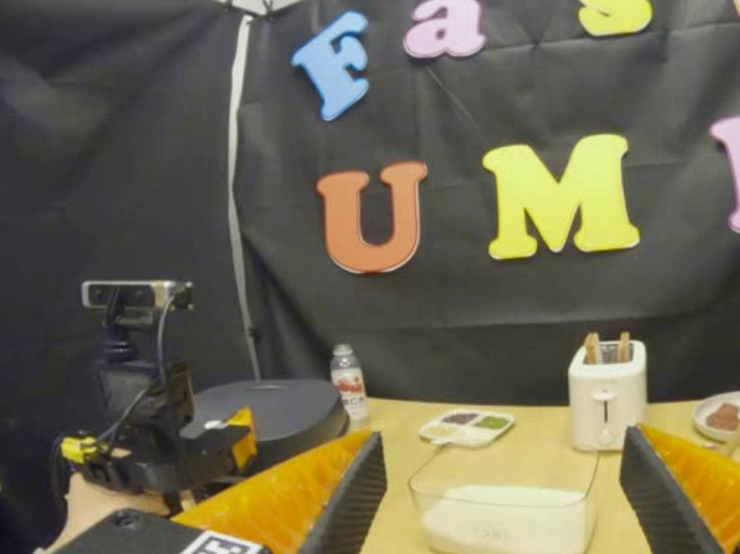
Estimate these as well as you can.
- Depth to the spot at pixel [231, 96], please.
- approximately 1.51m
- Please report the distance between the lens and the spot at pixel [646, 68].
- approximately 0.90m
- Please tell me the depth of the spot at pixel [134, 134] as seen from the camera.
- approximately 1.27m
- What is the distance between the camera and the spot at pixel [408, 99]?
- approximately 1.21m
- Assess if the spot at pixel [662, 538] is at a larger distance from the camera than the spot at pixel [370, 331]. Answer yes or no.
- no
